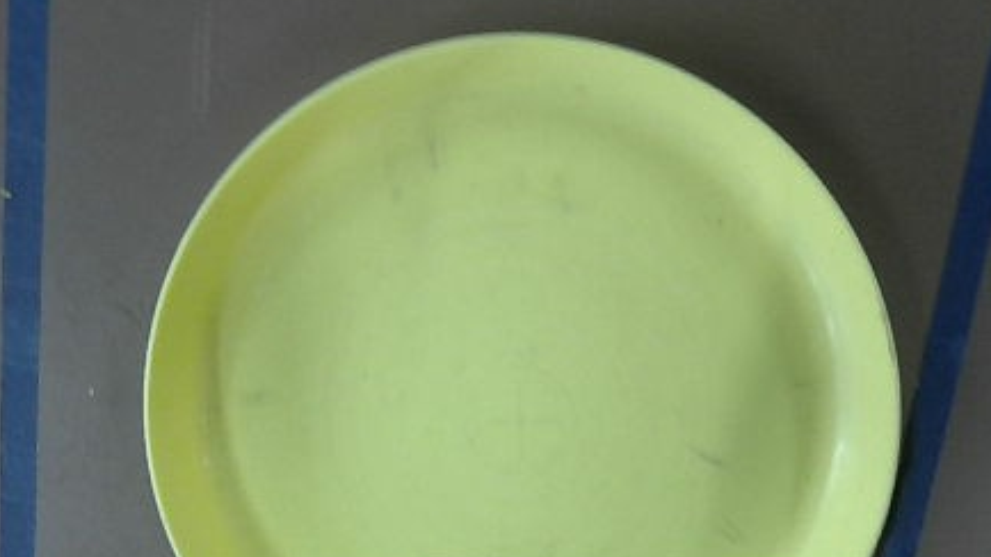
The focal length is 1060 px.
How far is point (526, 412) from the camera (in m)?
0.274
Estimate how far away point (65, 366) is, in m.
0.278
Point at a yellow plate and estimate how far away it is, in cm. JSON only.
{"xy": [519, 302], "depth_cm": 26.7}
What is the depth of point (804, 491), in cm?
27.4
